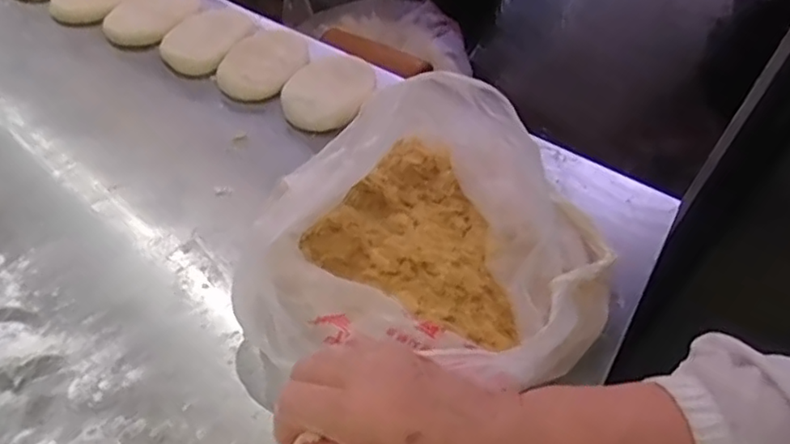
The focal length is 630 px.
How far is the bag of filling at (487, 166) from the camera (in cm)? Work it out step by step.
Opposite edges: (243, 254), (615, 254)
Physical size: about 27.6 cm
Size in pixels = 615 - 243 = 372 px
Depth = focal length * physical size / size in pixels = 630 * 27.6 / 372 = 46.7 cm
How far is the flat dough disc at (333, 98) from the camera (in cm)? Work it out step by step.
Opposite edges: (281, 91), (373, 91)
Physical size: about 9.3 cm
Size in pixels = 373 - 281 = 92 px
Depth = focal length * physical size / size in pixels = 630 * 9.3 / 92 = 63.7 cm
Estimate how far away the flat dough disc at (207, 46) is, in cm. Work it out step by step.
Opposite edges: (174, 71), (236, 10)
Physical size: about 9.2 cm
Size in pixels = sqrt((236 - 174)^2 + (71 - 10)^2) = 87 px
Depth = focal length * physical size / size in pixels = 630 * 9.2 / 87 = 66.6 cm
